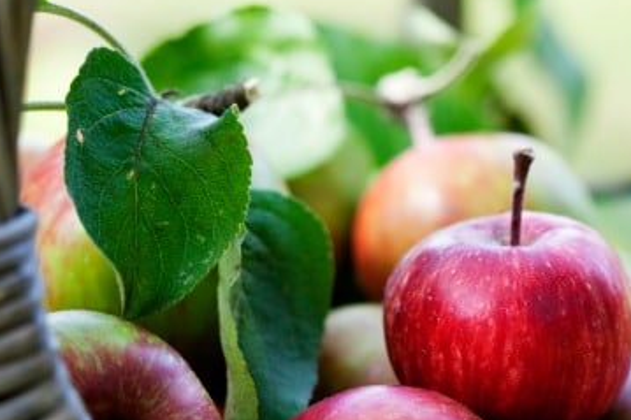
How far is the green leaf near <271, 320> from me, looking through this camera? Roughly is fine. 60 centimeters
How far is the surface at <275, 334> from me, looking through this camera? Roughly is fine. 60 centimeters
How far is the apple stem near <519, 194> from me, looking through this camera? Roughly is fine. 59 centimeters
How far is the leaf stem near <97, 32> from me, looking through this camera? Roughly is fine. 58 centimeters
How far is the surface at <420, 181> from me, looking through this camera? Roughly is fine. 68 centimeters
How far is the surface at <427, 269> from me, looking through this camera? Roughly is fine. 58 centimeters
